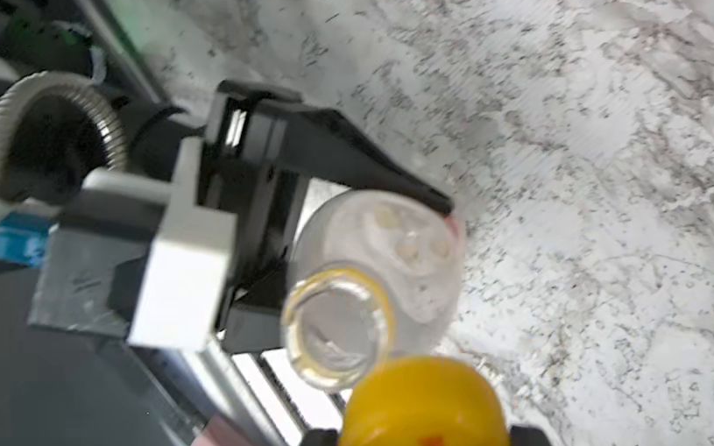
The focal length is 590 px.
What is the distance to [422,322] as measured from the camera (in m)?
0.197

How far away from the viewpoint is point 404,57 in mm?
398

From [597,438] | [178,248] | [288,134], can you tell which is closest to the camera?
[178,248]

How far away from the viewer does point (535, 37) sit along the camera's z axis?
374 mm

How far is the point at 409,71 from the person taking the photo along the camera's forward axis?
39.7 cm

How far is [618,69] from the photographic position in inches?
14.24

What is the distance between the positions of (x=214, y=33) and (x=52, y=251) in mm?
303

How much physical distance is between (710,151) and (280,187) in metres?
0.277

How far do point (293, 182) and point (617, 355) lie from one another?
24.1 cm

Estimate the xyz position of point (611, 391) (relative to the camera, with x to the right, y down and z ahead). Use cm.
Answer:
(16.5, 9.9, 37.6)

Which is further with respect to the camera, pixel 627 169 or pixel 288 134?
pixel 627 169

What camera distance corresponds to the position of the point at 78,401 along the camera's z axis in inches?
18.63

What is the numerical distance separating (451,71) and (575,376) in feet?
0.669

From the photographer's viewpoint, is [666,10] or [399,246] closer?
[399,246]

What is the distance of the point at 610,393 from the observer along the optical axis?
1.234 feet

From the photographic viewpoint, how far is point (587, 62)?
366 mm

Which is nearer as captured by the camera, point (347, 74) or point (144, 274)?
point (144, 274)

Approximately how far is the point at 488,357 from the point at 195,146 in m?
0.245

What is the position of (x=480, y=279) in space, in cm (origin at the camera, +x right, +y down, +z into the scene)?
(8.4, 3.3, 39.1)

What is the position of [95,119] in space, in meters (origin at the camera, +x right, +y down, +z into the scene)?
(-0.096, -0.038, 0.234)

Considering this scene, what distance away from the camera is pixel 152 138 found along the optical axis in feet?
0.856

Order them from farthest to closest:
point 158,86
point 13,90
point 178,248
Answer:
point 158,86 > point 13,90 > point 178,248

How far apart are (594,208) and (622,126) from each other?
0.054 meters
